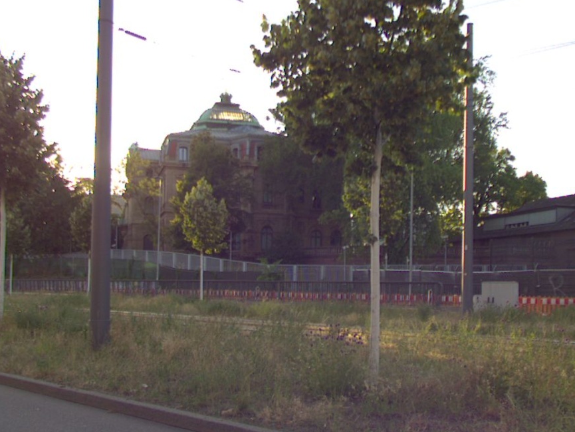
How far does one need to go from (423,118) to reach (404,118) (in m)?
0.27

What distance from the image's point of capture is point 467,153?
2218 cm

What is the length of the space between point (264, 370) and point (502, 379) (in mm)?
3349

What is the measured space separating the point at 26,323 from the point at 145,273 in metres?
46.2

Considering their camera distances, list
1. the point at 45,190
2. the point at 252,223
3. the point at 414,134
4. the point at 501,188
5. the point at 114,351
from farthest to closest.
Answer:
the point at 501,188
the point at 252,223
the point at 45,190
the point at 114,351
the point at 414,134

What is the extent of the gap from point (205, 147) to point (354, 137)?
2638 inches

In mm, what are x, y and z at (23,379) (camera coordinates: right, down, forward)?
(-3457, 2071, 8509)

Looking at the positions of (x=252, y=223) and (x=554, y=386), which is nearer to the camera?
(x=554, y=386)

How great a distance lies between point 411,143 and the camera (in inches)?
314

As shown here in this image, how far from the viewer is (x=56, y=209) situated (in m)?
70.7

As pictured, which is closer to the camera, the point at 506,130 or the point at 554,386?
the point at 554,386

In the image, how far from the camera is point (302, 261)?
2763 inches

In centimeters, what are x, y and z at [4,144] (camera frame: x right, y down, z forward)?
(-622, -150, 1459)

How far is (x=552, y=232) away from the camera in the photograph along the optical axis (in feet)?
206

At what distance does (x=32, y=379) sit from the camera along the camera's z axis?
8.65 meters

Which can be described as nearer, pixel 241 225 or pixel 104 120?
pixel 104 120

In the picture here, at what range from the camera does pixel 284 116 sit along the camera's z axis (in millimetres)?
7995

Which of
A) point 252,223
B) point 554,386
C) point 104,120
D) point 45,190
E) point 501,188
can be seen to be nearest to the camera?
point 554,386

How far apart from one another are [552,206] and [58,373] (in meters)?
69.6

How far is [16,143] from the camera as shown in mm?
14299

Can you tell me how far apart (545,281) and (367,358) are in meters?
30.4

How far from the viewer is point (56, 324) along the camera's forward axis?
44.8 feet

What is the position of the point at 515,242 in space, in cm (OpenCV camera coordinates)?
(2353, 273, 6890)
